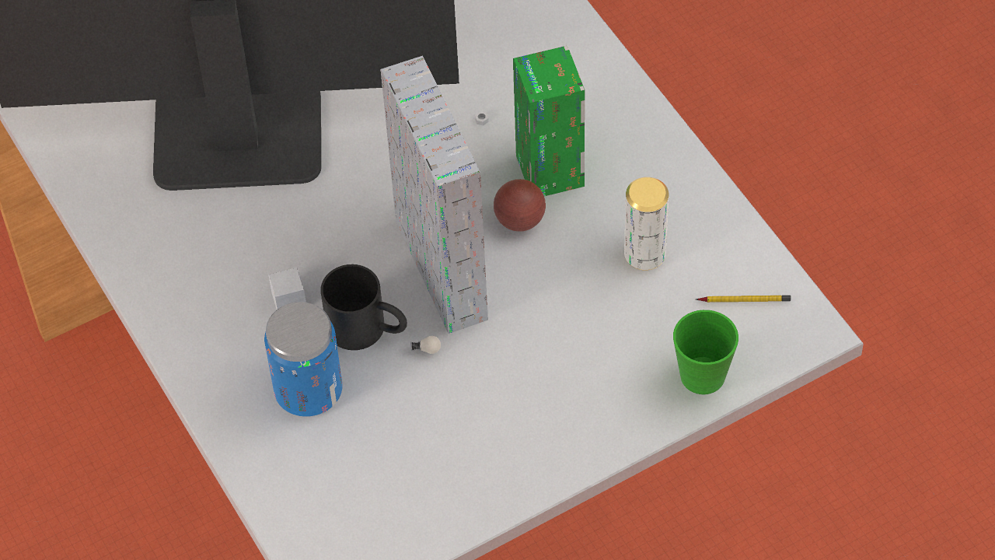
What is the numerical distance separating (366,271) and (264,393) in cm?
19.5

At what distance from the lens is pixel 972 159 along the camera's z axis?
4.202 m

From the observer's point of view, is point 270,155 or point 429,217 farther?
point 270,155

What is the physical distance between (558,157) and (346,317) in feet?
1.161

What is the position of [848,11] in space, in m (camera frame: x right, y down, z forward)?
(0.611, -0.467, 4.392)

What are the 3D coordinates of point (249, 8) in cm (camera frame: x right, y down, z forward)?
(-30.6, -33.6, 312.1)

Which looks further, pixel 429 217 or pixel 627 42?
pixel 627 42

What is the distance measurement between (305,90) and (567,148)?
1.148 ft

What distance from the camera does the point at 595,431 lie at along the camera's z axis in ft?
10.057

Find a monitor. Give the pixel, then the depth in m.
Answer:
(219,71), 3.178 m

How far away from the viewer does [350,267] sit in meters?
3.116

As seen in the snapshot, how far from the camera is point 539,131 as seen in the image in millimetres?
3151

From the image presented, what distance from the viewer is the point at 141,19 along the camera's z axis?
3128 millimetres

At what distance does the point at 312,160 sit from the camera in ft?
10.821

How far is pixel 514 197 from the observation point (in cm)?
318.8

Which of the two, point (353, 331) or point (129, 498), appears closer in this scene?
point (353, 331)

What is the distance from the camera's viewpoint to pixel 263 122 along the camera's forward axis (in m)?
3.336

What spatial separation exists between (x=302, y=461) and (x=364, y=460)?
0.074 meters

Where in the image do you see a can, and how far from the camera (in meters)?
(646, 223), 3.110 meters
